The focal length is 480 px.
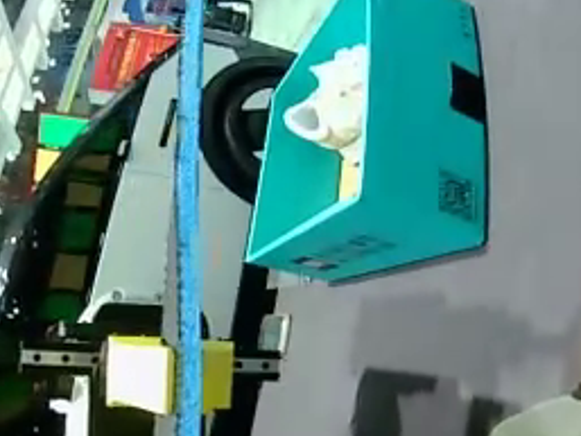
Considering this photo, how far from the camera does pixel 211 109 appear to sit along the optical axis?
9.613 feet

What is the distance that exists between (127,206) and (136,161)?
282 millimetres

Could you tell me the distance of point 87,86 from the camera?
6524 millimetres

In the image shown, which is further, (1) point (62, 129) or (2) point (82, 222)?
(1) point (62, 129)

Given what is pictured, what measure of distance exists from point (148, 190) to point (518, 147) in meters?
2.475

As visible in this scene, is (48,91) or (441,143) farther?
(48,91)

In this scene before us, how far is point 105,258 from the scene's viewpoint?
2488 mm

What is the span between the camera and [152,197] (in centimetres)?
266.3

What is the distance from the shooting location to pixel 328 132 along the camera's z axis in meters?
0.659

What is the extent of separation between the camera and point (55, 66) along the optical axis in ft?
21.251

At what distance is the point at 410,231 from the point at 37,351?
1.110 feet

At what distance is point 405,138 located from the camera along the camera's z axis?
41.7cm

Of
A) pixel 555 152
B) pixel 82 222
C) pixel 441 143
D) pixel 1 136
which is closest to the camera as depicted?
pixel 555 152

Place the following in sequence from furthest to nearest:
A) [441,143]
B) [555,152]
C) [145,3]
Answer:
[145,3]
[441,143]
[555,152]

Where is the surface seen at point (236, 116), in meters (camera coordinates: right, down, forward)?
(-0.323, -0.649, 2.984)

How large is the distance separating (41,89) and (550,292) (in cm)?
743.9

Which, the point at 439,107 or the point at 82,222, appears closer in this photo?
the point at 439,107

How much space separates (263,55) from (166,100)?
81.8 centimetres

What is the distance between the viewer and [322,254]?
583mm

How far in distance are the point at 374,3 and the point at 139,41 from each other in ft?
22.889

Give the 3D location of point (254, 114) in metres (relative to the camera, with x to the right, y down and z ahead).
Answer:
(-0.213, -0.671, 3.034)

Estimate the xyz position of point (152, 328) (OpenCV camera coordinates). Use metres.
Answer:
(-0.075, 0.060, 0.248)

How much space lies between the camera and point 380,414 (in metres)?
0.511
